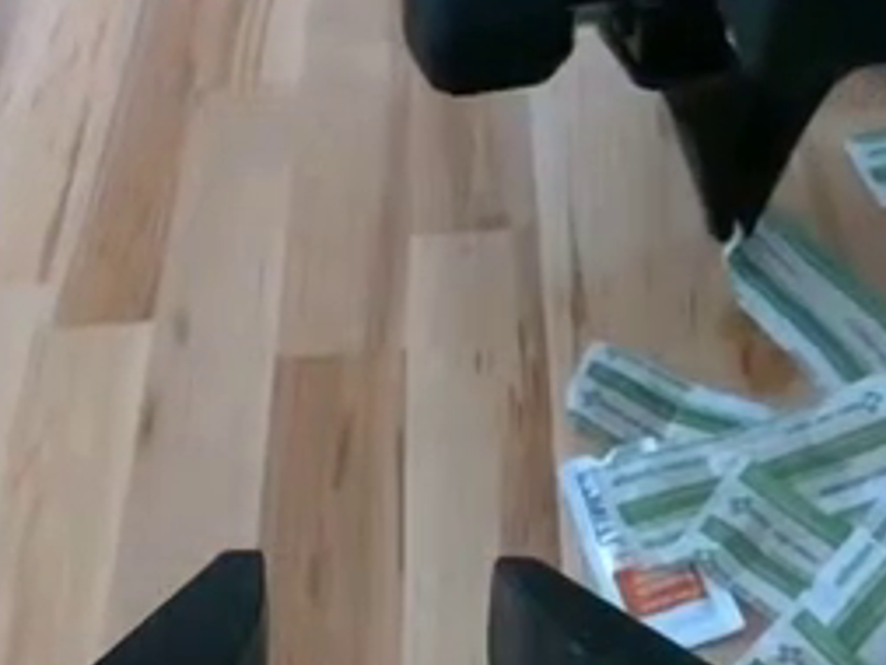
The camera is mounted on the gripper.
Gust hitting the green-striped packet at <817, 309> on its centre-facing side: would it move right or left in the photo?
=> Right
Assuming grippers parked at each side edge of the image and the closer one picks things up, will the right gripper pick up the green-striped packet at <817, 309>?
=> Yes
